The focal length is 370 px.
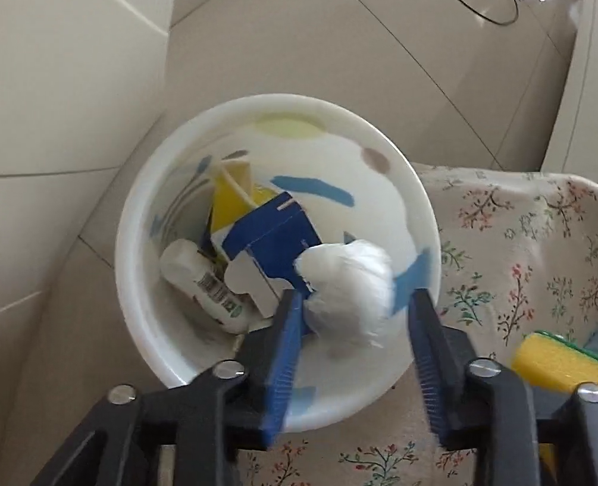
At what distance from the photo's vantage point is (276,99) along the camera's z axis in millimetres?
191

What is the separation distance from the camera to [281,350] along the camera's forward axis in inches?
3.54

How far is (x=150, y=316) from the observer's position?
183 mm

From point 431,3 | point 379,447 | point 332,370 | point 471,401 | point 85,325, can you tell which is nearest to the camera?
point 471,401

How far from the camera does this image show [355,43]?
0.566m

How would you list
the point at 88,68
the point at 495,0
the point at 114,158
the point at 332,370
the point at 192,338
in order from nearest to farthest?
the point at 88,68 < the point at 332,370 < the point at 192,338 < the point at 114,158 < the point at 495,0

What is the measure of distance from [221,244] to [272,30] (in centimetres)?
41.3

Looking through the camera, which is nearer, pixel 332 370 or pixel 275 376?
pixel 275 376

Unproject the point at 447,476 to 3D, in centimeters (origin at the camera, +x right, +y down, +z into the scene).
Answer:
(10.5, 18.7, 22.6)

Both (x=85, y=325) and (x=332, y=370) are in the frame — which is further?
(x=85, y=325)

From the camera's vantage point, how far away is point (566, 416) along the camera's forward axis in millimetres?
57

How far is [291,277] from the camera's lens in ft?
0.897

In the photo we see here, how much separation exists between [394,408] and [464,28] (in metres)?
0.810

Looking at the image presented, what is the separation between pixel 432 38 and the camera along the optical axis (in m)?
0.631

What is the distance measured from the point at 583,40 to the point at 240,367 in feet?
4.293

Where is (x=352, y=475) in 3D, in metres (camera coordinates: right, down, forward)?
(0.028, 0.152, 0.201)

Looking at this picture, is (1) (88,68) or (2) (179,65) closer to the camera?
(1) (88,68)

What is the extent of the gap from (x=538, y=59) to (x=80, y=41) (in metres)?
1.095

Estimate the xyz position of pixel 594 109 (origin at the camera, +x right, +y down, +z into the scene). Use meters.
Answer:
(0.678, -0.302, 0.601)

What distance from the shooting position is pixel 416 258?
23.0 centimetres

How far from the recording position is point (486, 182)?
313 mm

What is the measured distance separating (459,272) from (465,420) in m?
0.215

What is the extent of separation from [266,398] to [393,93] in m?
0.625
